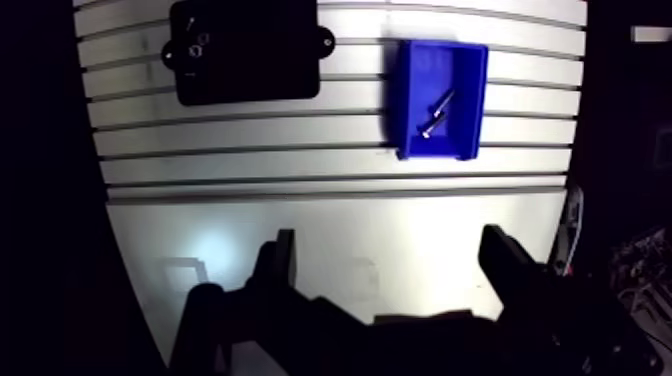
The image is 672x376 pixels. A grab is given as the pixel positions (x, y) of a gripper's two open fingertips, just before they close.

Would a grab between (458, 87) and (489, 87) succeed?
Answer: Yes

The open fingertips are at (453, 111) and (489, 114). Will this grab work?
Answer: Yes

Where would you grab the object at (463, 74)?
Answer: [[455, 92], [490, 102]]

